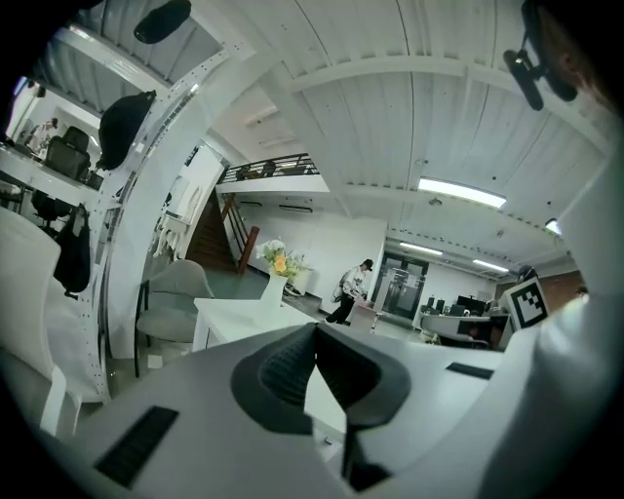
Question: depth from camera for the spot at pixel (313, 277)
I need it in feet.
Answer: 13.1 feet.

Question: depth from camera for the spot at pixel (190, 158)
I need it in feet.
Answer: 13.0 feet.

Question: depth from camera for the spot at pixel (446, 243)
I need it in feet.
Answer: 11.0 feet.

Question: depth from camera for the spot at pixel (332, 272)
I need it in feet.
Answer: 12.5 feet.

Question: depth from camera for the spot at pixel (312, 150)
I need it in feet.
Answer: 6.2 feet.

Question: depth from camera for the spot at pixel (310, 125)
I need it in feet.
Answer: 5.2 feet.

